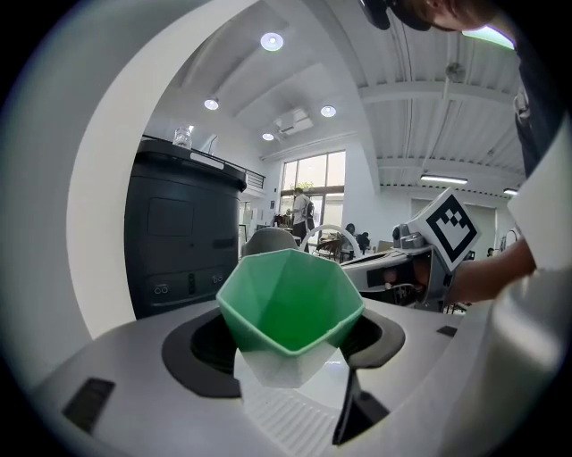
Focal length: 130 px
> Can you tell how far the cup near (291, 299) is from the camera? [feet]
0.4
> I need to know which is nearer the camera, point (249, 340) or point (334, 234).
point (249, 340)
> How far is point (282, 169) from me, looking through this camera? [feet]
21.4
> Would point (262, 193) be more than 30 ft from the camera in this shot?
no
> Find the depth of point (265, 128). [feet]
17.5
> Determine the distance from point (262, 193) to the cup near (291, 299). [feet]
24.0
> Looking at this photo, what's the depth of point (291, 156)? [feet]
20.2
